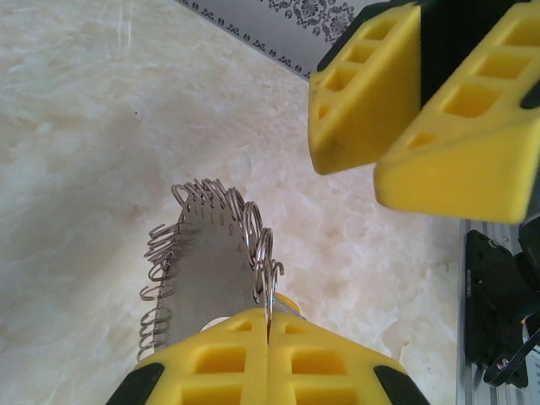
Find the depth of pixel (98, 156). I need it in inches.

13.4 in.

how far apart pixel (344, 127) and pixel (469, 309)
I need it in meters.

0.382 m.

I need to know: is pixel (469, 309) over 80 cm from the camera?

No.

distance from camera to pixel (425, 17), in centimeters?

11.9 cm.

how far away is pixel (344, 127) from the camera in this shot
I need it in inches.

4.5 in.

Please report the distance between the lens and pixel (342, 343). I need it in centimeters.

7.3 cm.

